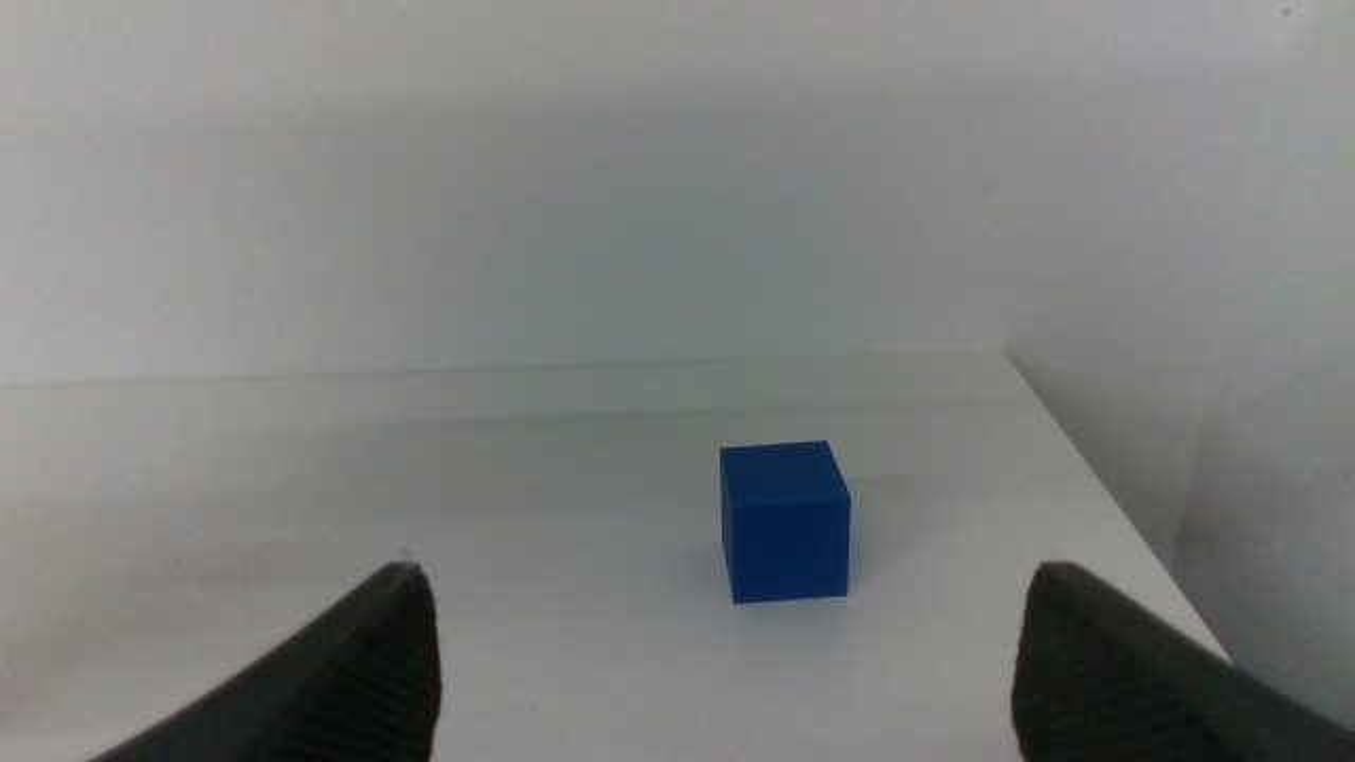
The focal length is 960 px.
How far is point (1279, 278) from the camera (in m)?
0.59
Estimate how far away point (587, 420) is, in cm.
58.7
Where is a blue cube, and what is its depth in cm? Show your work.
Location: (788, 521)
Opposite edges: (781, 445), (793, 599)
Size in the image = sqrt((793 - 781)^2 + (599 - 445)^2) = 154 px
Actual size: about 6.7 cm
Depth = focal length * actual size / size in the image = 960 * 6.7 / 154 = 41.8 cm
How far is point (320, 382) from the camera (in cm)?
64.9
